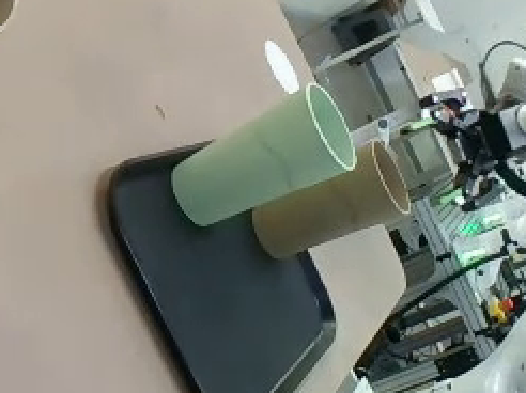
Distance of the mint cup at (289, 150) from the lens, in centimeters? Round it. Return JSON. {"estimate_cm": 65}
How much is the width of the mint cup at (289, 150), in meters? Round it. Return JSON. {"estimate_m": 0.07}
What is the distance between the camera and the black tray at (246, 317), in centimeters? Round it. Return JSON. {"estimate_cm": 75}
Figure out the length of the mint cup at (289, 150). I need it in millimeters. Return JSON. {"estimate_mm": 170}
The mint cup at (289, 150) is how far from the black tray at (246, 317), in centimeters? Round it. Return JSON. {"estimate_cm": 18}
